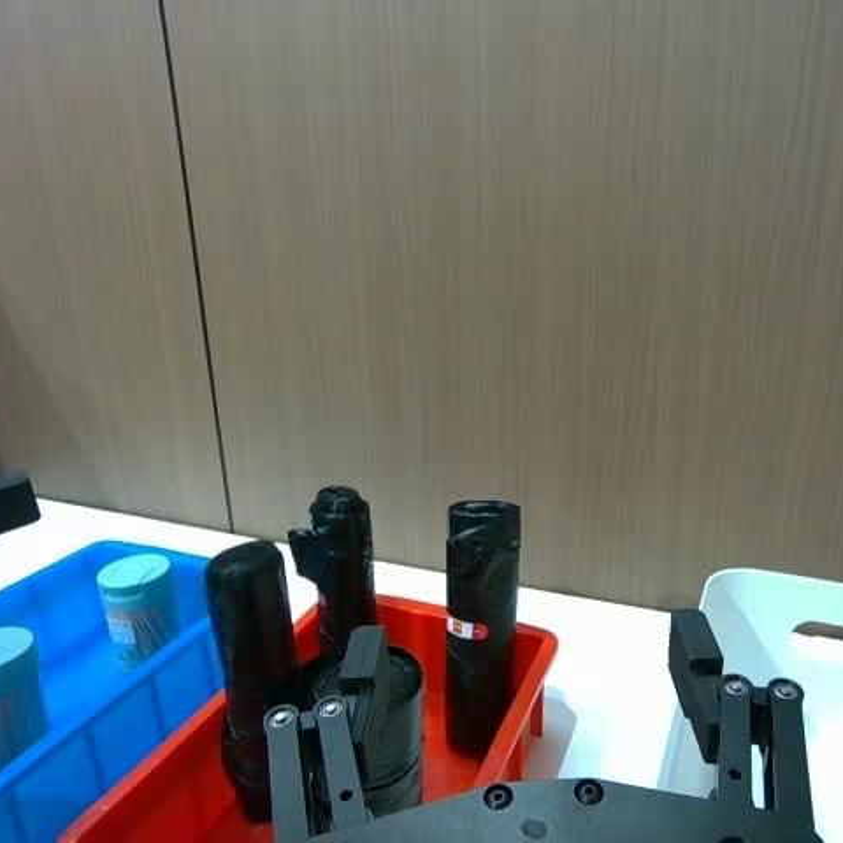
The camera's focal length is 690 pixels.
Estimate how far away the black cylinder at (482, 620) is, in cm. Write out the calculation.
Actual span: about 16.2 cm
Endpoints: (482, 501), (482, 752)
Span in pixels = 752 - 501 = 251 px
Distance = focal length * actual span / span in pixels = 690 * 16.2 / 251 = 44.5 cm
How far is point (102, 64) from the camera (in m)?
0.622
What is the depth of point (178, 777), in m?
0.366
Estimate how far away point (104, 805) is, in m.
0.325
